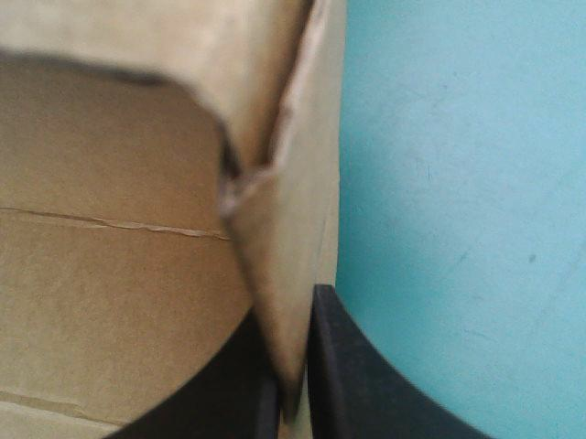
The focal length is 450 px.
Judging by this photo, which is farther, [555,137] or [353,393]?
[555,137]

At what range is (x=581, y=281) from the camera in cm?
25.3

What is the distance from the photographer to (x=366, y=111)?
0.284 m

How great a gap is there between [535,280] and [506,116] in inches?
3.75

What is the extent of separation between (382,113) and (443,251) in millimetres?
91

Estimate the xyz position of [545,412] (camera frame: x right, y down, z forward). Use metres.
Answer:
(0.142, 0.120, 0.256)

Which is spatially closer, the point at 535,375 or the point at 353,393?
the point at 353,393

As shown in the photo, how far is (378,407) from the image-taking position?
0.067m

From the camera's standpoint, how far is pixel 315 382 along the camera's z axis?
96 millimetres

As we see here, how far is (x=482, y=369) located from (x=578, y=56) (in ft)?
0.617

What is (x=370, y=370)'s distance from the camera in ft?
0.259

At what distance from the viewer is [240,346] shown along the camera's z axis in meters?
0.086

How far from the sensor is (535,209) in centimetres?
26.0

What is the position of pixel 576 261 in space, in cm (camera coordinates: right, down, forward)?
(15.8, 3.5, 25.4)

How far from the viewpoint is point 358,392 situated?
0.235 ft

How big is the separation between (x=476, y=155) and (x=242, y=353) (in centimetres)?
22.5
